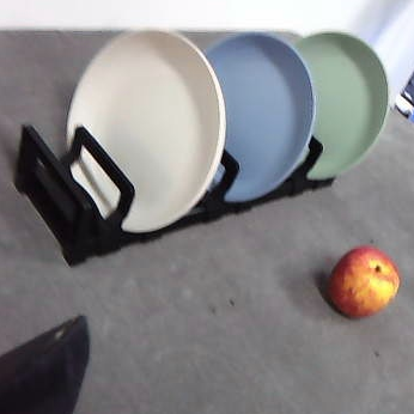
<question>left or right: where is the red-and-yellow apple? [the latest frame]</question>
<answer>Right</answer>
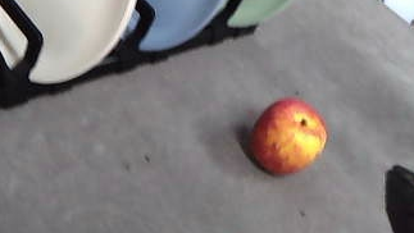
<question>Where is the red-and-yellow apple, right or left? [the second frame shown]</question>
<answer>Right</answer>
